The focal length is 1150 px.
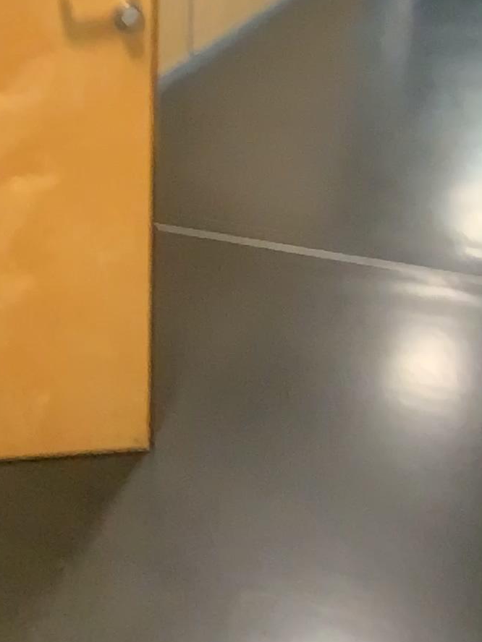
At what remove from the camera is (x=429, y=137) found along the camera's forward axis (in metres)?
4.20

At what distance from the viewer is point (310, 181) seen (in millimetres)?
3750

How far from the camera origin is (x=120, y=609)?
2.07 m

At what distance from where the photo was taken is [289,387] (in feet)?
8.81

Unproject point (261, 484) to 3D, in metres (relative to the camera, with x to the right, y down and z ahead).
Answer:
(0.04, 0.33, 2.38)

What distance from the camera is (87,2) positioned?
197cm

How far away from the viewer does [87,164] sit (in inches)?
84.3

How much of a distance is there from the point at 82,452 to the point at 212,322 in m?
0.61

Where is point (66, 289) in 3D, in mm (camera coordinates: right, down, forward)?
(-345, -61, 2269)

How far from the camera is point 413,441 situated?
2530 mm

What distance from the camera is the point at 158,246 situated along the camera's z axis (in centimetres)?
324

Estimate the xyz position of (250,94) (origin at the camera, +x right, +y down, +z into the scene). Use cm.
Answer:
(4, -90, 456)

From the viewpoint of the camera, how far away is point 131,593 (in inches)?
82.9
